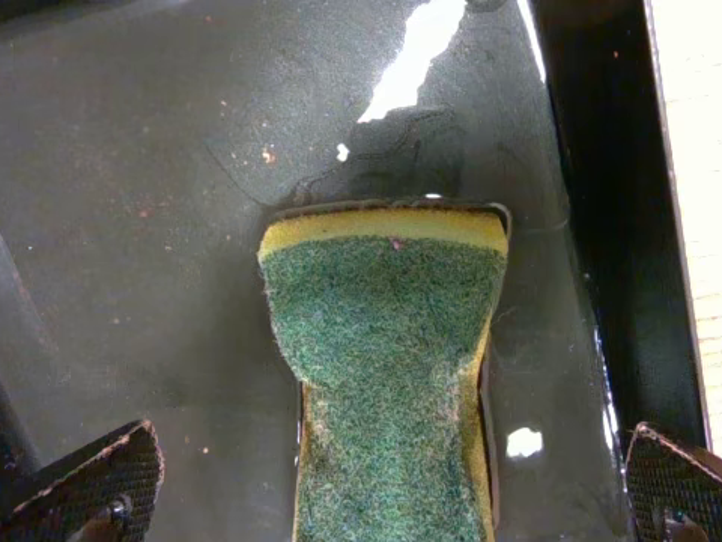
Which one's further back, pixel (647, 194) or pixel (474, 70)?
Pixel (474, 70).
In three-dimensional space, how far apart are the sponge at (388, 362) and pixel (236, 125)? Say it as you would aloud.
Seven centimetres.
Work out which of the sponge at (388, 362) and pixel (236, 125) is closer to the camera.
The sponge at (388, 362).
Please tell me the depth of pixel (560, 493) as seen from the camera. Say it as you would aloud.
Fourteen centimetres.
Distance between pixel (84, 411) and pixel (647, 194) please
Say it as you would aloud.
Sixteen centimetres.
